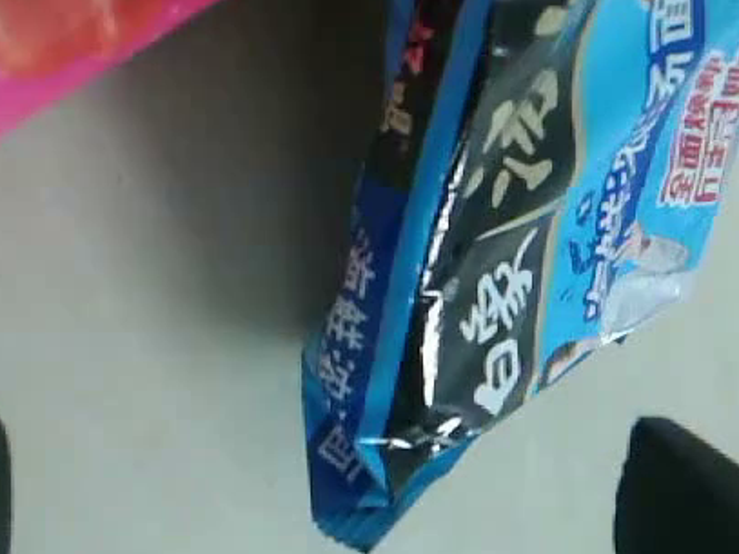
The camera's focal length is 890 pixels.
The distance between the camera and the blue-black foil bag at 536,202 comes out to 16.8 cm.
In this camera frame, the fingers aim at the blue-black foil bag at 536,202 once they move up.
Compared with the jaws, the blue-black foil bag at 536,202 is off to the right.
